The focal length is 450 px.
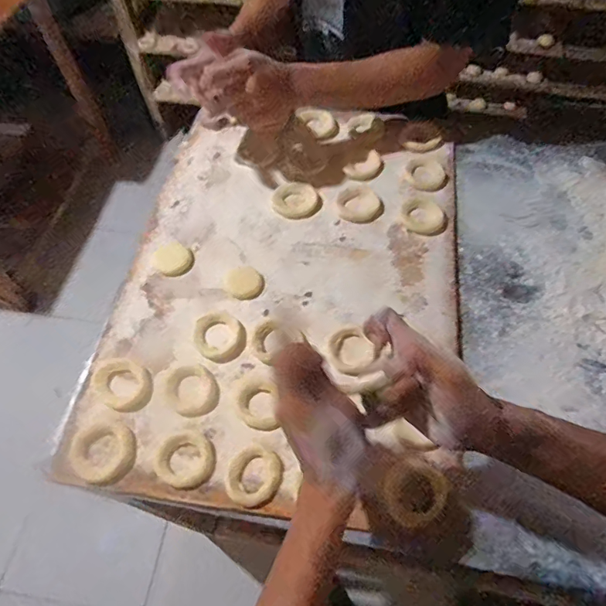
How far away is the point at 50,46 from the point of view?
5.463 feet

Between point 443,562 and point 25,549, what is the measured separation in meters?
1.375

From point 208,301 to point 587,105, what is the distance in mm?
593

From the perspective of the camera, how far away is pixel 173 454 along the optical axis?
47.7 centimetres

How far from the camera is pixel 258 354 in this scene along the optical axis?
20.81 inches

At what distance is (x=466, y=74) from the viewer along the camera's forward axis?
646mm

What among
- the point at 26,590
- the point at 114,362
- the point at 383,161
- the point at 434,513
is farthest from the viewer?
the point at 26,590

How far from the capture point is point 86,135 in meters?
1.859

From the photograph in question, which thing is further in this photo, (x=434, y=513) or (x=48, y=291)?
(x=48, y=291)

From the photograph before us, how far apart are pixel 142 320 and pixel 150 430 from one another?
14.0 centimetres

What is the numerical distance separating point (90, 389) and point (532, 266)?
1.900 feet

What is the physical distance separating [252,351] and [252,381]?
0.037m

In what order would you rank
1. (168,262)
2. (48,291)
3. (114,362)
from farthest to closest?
(48,291) > (168,262) > (114,362)

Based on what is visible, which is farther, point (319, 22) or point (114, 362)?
point (319, 22)

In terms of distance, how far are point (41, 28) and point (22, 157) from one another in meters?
0.462

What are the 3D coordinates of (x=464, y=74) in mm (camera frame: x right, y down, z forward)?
(234, -330, 648)

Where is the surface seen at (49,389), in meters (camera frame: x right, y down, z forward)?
(-0.973, 0.330, 1.718)

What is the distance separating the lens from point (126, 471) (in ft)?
1.544

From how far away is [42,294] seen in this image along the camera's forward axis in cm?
167.5

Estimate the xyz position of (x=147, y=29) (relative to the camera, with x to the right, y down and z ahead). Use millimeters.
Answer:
(-609, -1068, 1752)

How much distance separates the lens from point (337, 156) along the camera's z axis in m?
0.690

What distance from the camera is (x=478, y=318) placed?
22.34 inches

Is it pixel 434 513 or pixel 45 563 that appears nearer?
pixel 434 513
